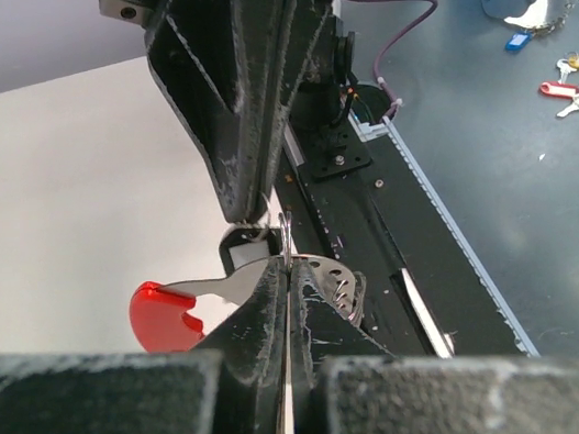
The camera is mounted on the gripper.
The range from the camera to the point at (232,144) is 166 millimetres.
The grey bench at pixel (574,221) lies at roughly 467 millimetres from the camera.
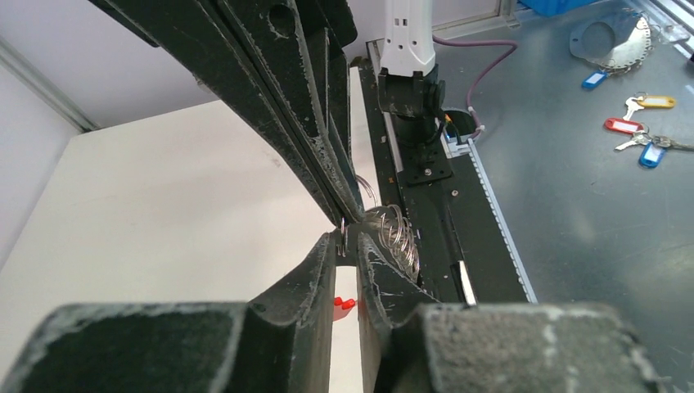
The range from the camera to the point at (534,65) is 638 millimetres.
The point at (678,193) lies at roughly 452 millimetres from the camera.
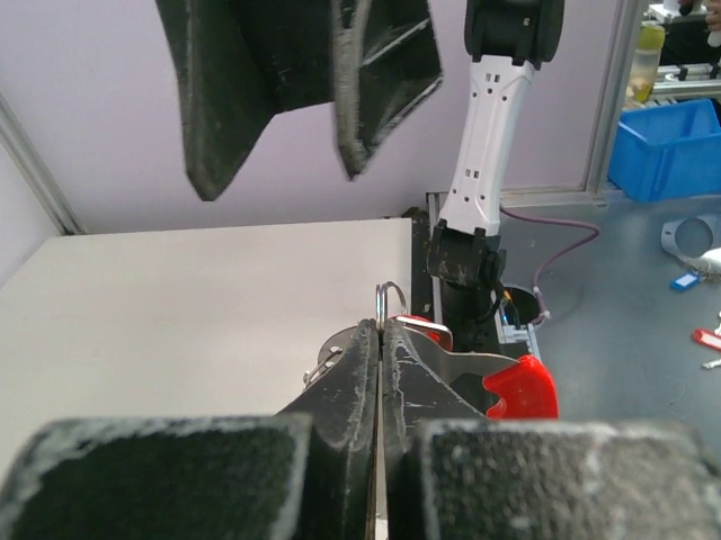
The range from the camera to the point at (420,90) is 188 millimetres.
The point at (434,143) lies at roughly 833 millimetres from the camera.
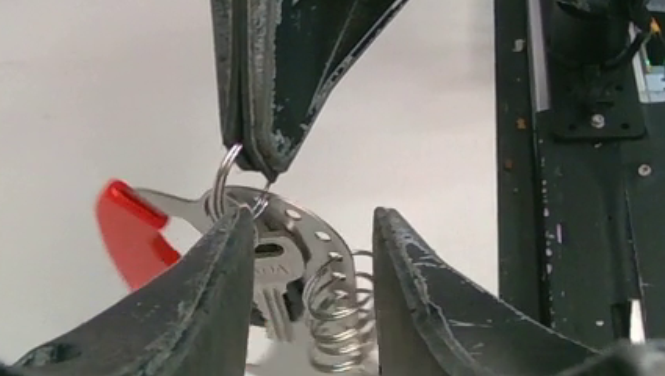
The range from the camera to the point at (661,14) is 598 millimetres.
The point at (490,179) lies at roughly 548 millimetres from the camera.
